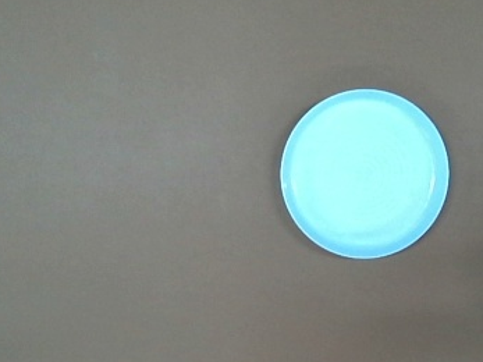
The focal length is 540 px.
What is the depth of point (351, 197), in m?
0.612
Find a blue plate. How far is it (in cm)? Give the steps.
Position in the image: (363, 160)
Edge pixels: (365, 89), (365, 258)
Apparent size = 258 − 89 = 169 px
Actual size ≈ 18.6 cm
Distance from the camera = focal length × actual size ÷ apparent size = 540 × 18.6 ÷ 169 = 59.4 cm
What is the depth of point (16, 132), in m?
0.606
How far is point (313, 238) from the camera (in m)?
0.605
